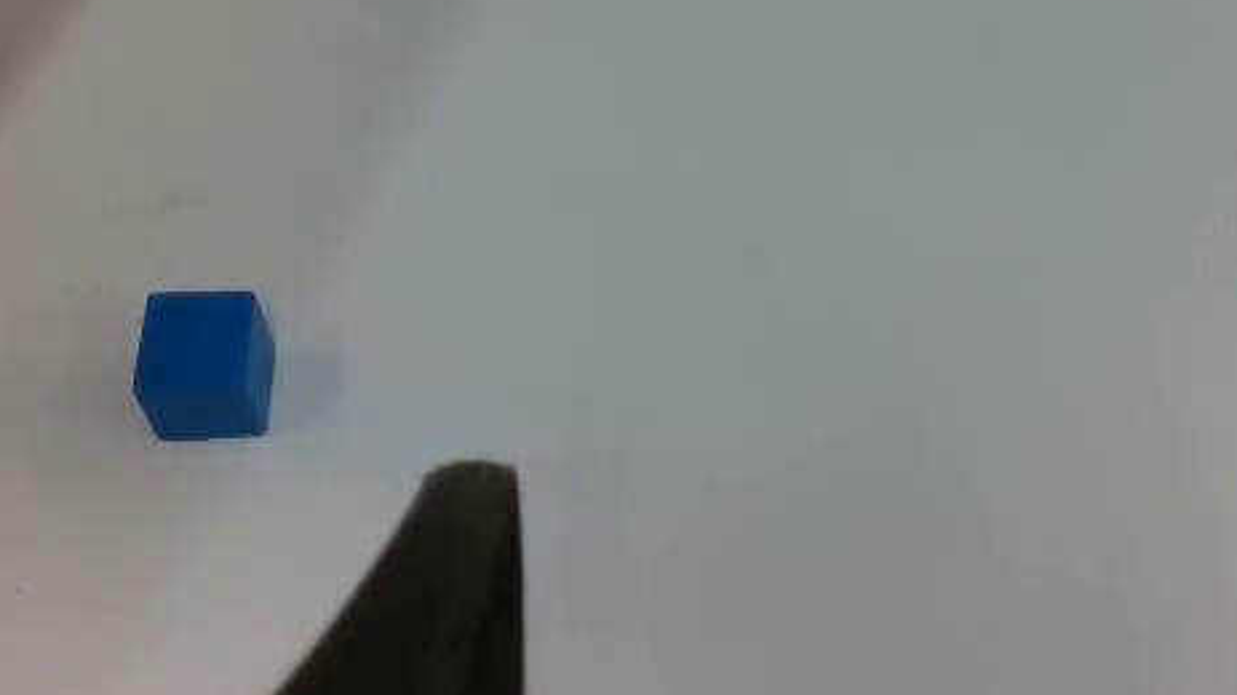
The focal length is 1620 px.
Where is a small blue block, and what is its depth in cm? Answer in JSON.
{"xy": [204, 359], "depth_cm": 42.4}
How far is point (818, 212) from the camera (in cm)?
49.6
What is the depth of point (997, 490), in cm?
43.3
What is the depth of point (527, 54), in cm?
54.0
